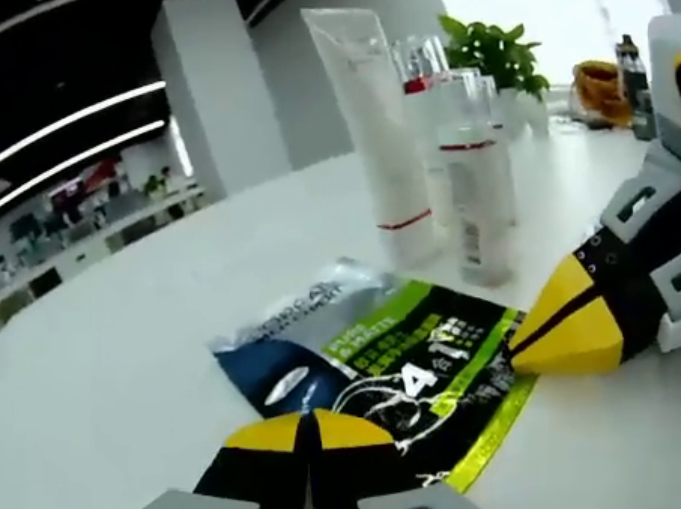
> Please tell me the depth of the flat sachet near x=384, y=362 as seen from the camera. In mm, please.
around 139 mm
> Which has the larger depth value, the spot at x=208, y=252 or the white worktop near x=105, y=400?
the spot at x=208, y=252
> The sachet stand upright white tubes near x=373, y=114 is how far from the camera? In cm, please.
around 19.2 cm
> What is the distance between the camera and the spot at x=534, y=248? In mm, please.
around 200 mm
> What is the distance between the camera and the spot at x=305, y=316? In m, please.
around 0.194 m
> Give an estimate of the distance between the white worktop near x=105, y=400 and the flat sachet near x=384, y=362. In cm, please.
around 18.0 cm
